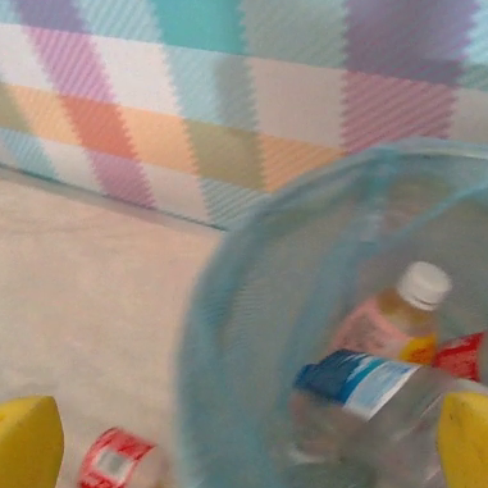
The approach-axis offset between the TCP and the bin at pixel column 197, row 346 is 127mm.
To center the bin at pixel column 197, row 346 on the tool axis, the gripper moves 22mm left and 86mm down.
